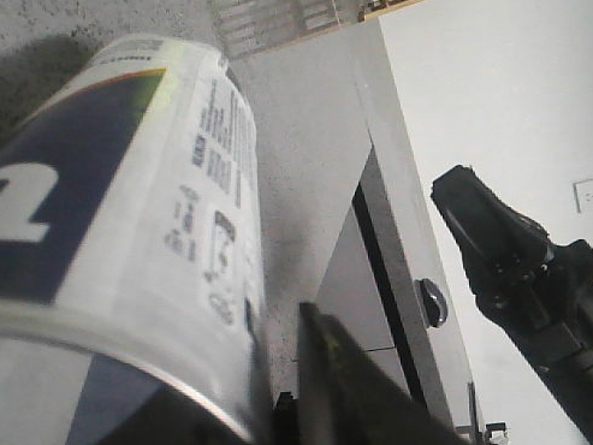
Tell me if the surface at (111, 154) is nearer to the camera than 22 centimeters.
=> yes
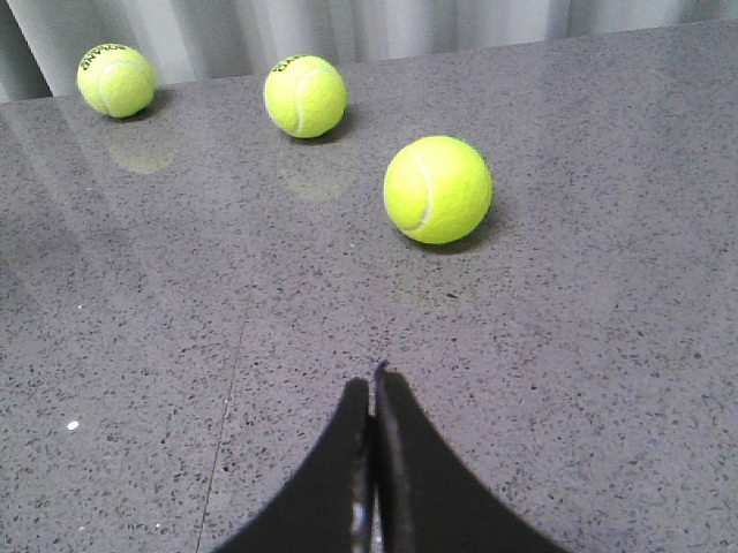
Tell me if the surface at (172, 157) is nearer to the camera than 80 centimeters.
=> yes
